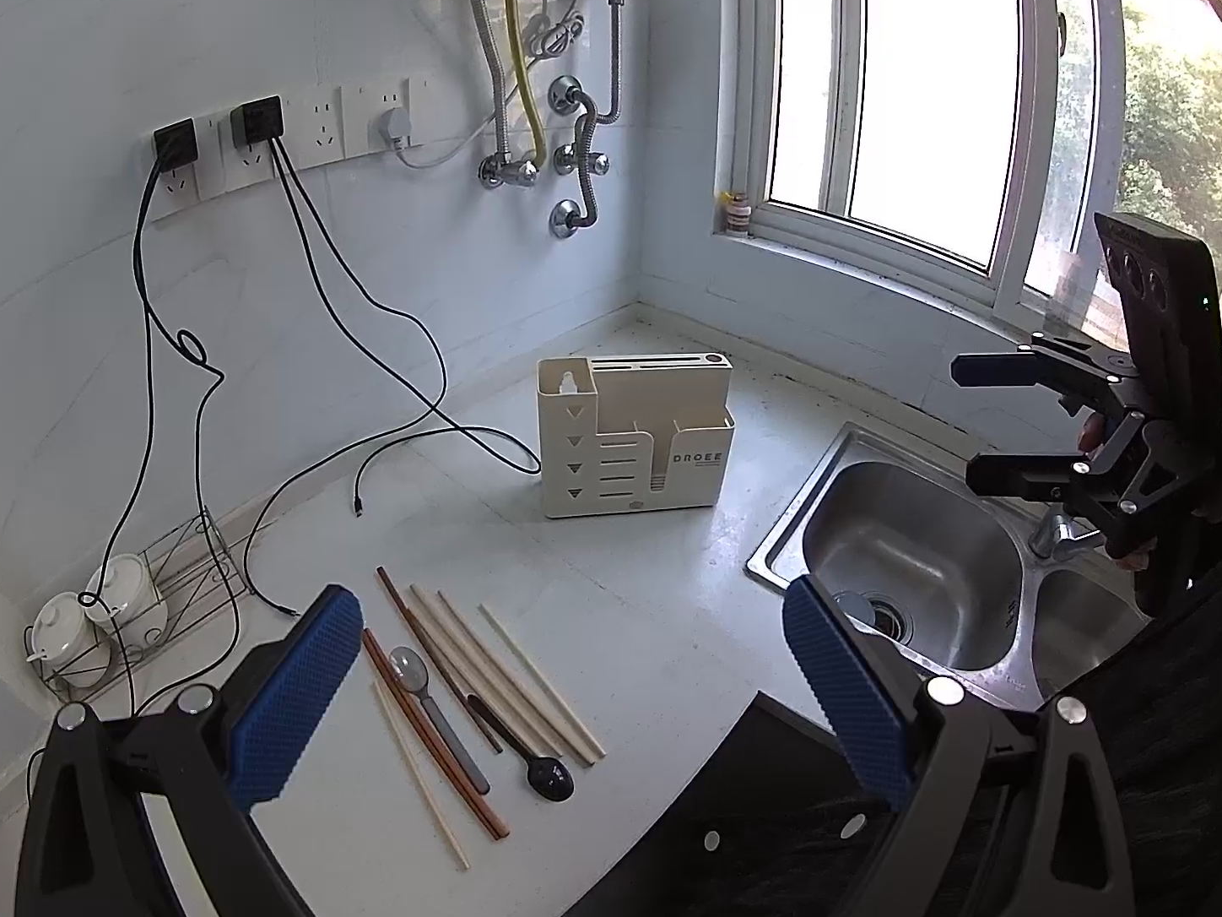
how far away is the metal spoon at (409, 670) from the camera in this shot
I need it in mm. ~427 millimetres.
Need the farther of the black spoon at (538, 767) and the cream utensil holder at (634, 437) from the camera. The cream utensil holder.
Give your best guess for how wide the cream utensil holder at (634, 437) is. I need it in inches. ~8 inches.
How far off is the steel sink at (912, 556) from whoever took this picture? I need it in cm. ~69 centimetres.
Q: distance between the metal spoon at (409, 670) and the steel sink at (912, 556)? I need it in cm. ~73 centimetres.
